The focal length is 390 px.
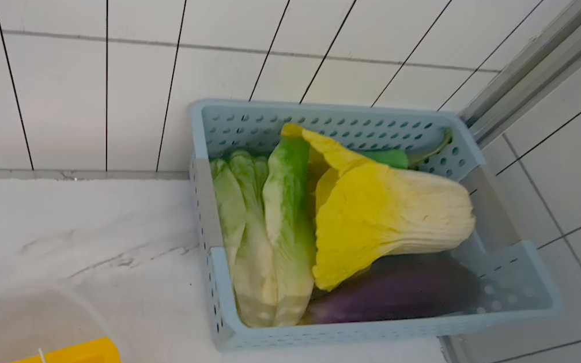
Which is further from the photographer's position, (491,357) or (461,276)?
(491,357)

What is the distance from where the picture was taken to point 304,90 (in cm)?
39.4

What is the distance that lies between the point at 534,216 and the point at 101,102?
0.425m

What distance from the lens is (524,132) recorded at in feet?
1.535

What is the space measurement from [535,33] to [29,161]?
477 mm

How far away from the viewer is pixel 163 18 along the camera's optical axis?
294 millimetres

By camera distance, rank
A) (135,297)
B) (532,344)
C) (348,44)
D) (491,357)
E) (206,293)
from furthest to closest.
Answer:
(491,357) > (532,344) > (348,44) > (206,293) > (135,297)

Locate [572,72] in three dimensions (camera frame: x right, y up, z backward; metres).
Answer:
(0.228, 0.080, -0.434)

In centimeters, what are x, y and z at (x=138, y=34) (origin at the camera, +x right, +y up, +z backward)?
(-11.8, 10.6, -29.7)

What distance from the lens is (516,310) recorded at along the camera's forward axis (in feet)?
1.215

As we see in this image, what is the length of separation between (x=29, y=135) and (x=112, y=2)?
15.3 centimetres

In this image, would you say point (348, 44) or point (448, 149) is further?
point (448, 149)

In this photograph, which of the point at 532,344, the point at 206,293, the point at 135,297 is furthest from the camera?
the point at 532,344

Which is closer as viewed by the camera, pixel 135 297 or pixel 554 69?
pixel 135 297

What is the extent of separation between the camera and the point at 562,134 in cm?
44.0

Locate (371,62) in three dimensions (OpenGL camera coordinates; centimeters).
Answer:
(6.3, 9.4, -39.2)

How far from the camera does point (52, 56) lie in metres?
0.284

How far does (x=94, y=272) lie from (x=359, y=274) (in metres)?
0.245

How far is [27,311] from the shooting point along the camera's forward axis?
27.0 cm

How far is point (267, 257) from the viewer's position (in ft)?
1.032

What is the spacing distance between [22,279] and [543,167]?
492 mm

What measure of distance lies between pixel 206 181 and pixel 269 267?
0.268 ft

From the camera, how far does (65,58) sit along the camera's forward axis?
28.8cm
